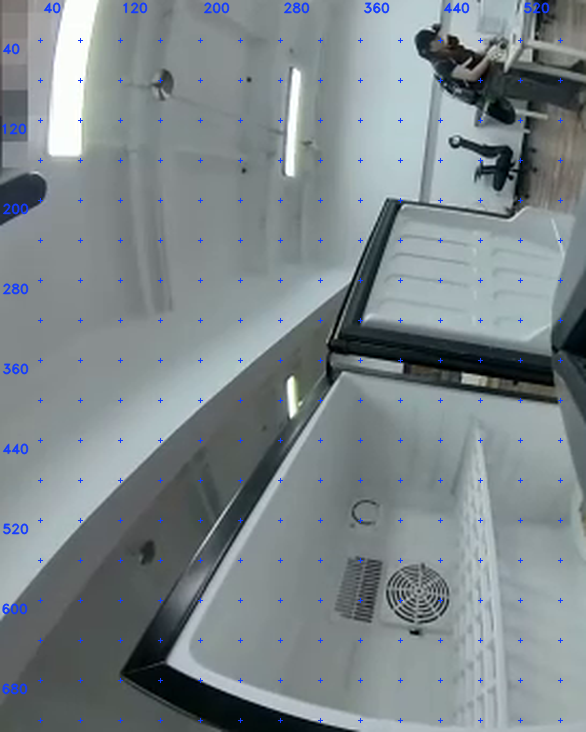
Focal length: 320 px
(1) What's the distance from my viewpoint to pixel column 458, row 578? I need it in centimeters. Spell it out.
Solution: thirty-two centimetres
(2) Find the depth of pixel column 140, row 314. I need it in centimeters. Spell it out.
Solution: two hundred eighty centimetres
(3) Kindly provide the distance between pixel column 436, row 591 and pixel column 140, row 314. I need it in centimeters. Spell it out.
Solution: two hundred ninety-six centimetres
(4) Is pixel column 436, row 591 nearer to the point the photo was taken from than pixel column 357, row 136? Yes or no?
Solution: yes
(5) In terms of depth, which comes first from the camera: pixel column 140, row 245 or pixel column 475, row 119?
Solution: pixel column 140, row 245
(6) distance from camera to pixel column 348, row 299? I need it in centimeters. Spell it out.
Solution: forty-seven centimetres
